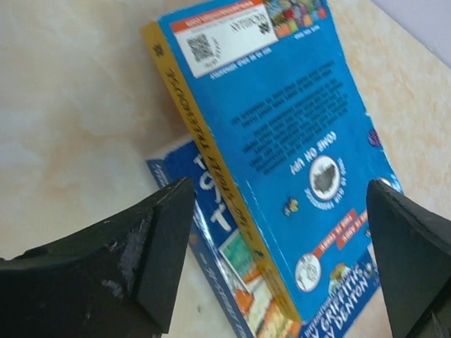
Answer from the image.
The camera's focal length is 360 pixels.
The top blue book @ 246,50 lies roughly 9.1 centimetres from the fingertips.
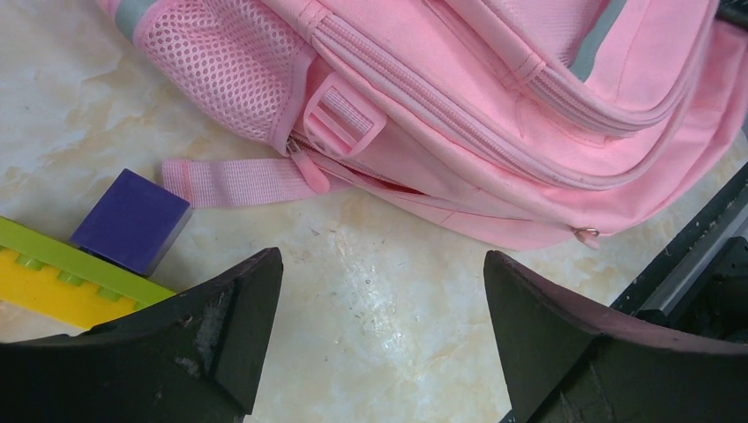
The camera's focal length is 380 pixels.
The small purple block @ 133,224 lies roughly 11.3 centimetres from the fingertips.
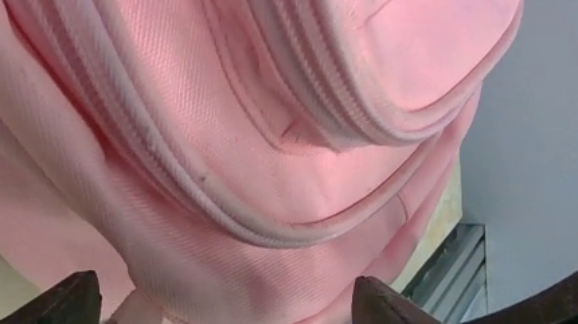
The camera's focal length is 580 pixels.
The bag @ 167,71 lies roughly 5.8 centimetres from the fingertips.
